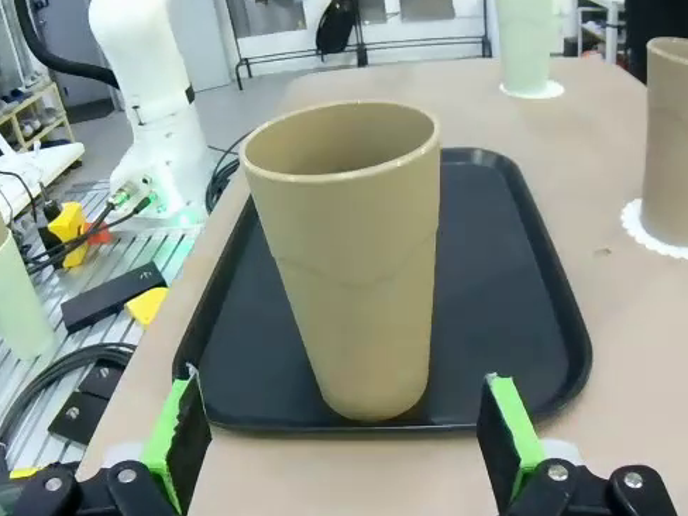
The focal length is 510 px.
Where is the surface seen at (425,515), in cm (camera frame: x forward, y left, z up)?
(23.0, -4.0, -12.7)

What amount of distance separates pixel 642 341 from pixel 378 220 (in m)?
0.218

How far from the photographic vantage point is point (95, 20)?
0.576 metres

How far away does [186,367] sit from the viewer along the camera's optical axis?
1.050ft

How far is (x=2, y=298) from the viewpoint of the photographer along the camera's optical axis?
51.0 centimetres

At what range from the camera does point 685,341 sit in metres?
0.285

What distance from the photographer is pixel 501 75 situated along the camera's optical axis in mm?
759

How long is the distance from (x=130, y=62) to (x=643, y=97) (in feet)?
2.430

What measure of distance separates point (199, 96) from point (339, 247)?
3961 millimetres

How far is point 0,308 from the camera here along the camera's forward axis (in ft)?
1.685

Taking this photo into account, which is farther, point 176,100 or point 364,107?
point 176,100

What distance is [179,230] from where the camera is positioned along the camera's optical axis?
76.4 cm

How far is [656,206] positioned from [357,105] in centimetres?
27.4

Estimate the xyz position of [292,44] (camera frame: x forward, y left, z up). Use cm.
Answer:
(371.1, 39.2, 164.4)

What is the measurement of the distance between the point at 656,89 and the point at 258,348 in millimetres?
342

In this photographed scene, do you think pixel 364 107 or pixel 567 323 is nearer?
pixel 364 107

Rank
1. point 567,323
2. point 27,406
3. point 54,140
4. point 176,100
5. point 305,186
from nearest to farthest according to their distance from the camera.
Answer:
1. point 305,186
2. point 567,323
3. point 27,406
4. point 176,100
5. point 54,140

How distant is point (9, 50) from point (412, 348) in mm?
3819

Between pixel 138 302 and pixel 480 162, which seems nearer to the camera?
pixel 480 162

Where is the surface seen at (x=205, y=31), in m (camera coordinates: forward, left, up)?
(3.596, 1.065, 1.742)

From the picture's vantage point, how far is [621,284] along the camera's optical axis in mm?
340

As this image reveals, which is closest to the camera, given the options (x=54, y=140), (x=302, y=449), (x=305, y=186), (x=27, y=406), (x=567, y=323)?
(x=305, y=186)

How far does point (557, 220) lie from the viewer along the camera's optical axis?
41.6 cm
